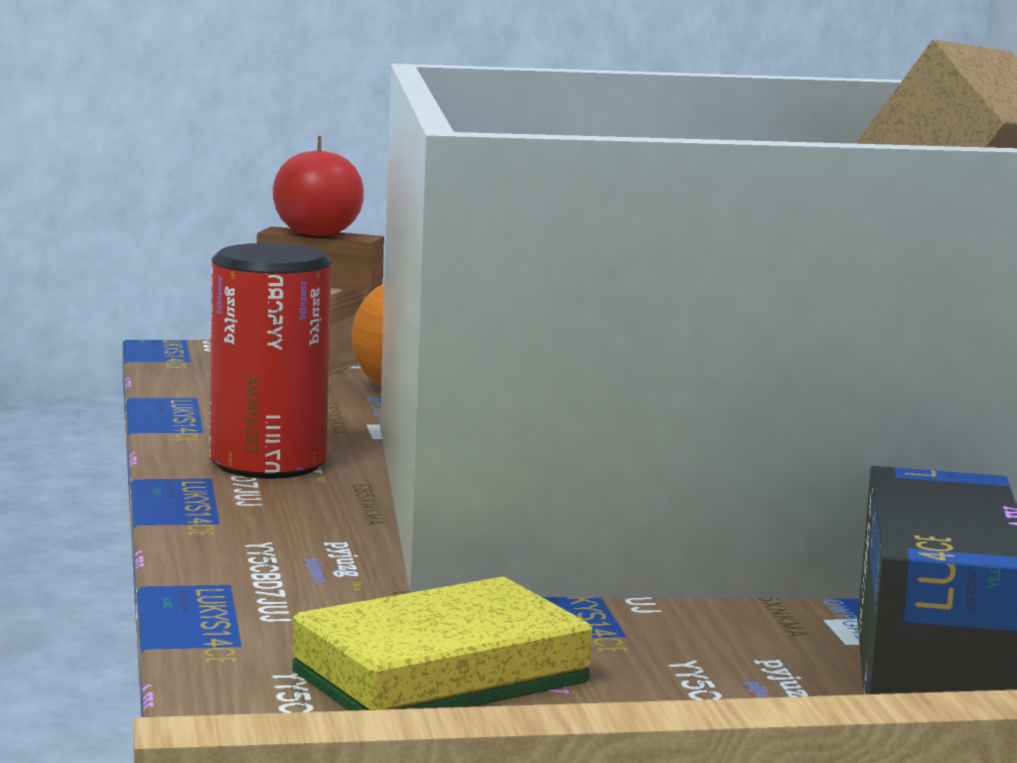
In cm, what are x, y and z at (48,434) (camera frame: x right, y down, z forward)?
(-77.1, 8.9, 366.4)

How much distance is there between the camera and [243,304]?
46.85 inches

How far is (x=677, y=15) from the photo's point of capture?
4.447m

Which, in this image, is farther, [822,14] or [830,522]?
[822,14]

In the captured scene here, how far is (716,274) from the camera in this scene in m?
1.017

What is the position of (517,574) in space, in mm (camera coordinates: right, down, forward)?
(4, 92, 1044)

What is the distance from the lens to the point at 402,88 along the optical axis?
1.162m

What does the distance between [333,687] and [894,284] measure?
32.8cm

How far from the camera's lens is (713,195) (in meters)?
1.008

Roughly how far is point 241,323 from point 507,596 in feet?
0.971

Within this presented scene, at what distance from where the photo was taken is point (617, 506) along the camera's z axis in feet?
3.413

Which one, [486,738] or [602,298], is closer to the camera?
[486,738]

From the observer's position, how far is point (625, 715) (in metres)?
0.584

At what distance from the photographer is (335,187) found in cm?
142.3

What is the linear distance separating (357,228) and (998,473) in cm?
315.4

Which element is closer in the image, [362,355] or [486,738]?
[486,738]

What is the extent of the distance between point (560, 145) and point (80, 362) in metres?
3.012
